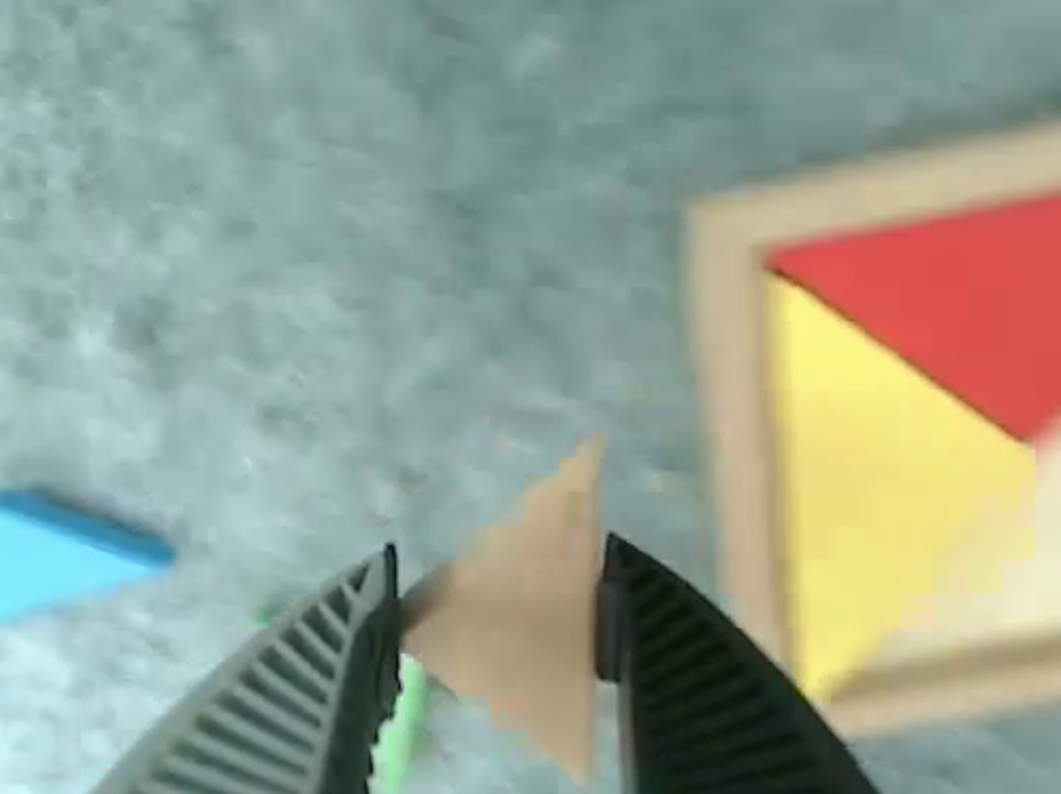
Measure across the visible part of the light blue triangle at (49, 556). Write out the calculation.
Physical span ~ 2.4 cm
Edge pixels: (30, 491), (64, 603)
Span in pixels = sqrt((64 - 30)**2 + (603 - 491)**2) = 117 px
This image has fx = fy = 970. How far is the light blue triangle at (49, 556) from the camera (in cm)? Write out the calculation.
Distance = focal length * physical span / span in pixels = 970 * 2.4 / 117 = 19.9 cm
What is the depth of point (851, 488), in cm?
17.6
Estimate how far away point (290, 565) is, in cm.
19.4
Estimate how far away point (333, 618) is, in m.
0.106
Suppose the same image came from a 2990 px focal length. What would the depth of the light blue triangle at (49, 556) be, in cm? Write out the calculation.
Distance = focal length * physical span / span in pixels = 2990 * 2.4 / 117 = 61.3 cm
